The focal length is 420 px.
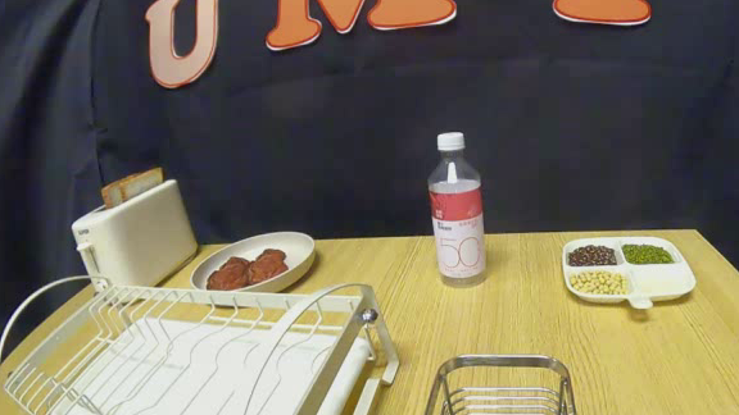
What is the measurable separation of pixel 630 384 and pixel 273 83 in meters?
0.751

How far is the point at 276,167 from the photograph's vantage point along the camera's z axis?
31.29 inches

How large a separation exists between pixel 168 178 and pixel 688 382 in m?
1.047

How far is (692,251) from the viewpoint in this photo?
1.425 ft

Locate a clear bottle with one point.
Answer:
(458, 210)

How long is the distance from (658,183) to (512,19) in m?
0.384

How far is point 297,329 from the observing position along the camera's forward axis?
43.2cm

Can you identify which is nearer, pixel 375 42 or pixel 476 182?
pixel 476 182

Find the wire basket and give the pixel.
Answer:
(498, 401)

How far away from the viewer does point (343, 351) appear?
27.3 centimetres

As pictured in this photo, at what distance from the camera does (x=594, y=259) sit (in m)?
0.439

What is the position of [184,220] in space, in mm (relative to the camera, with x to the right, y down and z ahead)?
(-346, 14, 721)

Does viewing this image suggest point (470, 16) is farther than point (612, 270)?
Yes

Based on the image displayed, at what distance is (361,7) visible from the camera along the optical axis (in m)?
0.634

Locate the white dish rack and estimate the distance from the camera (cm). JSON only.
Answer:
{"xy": [190, 393], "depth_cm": 34.4}

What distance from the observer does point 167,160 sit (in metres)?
0.914

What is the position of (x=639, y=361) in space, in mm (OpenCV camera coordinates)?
(219, 147, 274)

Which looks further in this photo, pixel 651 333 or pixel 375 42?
pixel 375 42

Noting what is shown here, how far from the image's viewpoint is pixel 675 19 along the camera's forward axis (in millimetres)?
464

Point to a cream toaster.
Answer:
[135, 232]

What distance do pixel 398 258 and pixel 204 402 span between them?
0.349 meters
